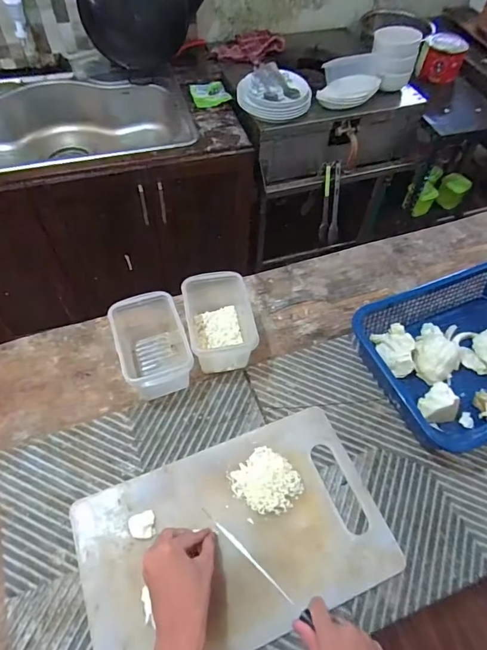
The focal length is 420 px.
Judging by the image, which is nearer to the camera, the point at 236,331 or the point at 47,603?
the point at 47,603

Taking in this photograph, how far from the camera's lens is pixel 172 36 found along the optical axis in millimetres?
1385

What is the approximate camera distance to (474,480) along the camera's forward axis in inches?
24.89

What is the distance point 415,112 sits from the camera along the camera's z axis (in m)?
1.376

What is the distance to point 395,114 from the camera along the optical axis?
1.382m

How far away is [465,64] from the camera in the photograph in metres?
1.566

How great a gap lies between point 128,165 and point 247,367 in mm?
813

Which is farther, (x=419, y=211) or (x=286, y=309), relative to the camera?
(x=419, y=211)

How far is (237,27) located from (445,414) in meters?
1.523

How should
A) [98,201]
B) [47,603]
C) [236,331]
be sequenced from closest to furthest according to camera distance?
[47,603], [236,331], [98,201]

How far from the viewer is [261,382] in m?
0.709

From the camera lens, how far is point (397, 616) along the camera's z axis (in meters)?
0.527

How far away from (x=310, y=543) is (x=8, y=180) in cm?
117.3

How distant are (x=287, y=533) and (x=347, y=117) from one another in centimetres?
122.8

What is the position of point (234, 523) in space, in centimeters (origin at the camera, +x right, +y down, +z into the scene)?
(-1.2, 27.3, 58.3)

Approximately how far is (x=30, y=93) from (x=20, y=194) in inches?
19.11

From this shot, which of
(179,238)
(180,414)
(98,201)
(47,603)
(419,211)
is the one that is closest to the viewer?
(47,603)

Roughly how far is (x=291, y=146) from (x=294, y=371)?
886mm

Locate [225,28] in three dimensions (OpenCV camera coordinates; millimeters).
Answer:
(-63, -1066, 1517)

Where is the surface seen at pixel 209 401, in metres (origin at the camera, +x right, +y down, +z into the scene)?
(-0.055, 0.123, 0.684)

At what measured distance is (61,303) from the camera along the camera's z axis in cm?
152.4

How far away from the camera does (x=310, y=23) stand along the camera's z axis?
5.109ft

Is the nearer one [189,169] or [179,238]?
[189,169]
